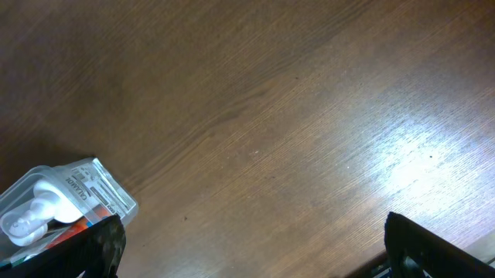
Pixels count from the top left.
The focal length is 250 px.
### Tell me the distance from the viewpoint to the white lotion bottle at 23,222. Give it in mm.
The white lotion bottle at 23,222 lies at roughly 262 millimetres from the camera.

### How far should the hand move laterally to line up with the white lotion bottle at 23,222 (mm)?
The arm's lateral step to align the jaws with the white lotion bottle at 23,222 is 235 millimetres left.

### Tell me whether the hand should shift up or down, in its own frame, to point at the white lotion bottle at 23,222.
In the tool frame, pointing straight at the white lotion bottle at 23,222 requires the gripper to move down.

